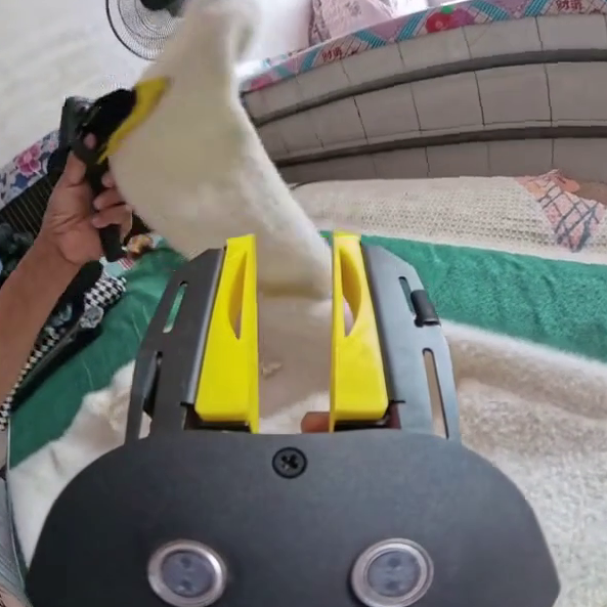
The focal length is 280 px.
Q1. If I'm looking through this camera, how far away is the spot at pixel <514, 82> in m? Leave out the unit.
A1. 0.678

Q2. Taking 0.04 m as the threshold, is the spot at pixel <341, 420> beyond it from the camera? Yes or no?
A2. yes

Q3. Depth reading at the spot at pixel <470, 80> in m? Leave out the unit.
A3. 0.769

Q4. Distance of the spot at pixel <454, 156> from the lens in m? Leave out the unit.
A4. 1.035

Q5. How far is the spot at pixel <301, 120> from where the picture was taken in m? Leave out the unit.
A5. 1.332

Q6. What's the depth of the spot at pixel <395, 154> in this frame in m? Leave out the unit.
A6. 1.187

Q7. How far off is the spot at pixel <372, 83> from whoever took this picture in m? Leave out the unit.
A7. 0.990

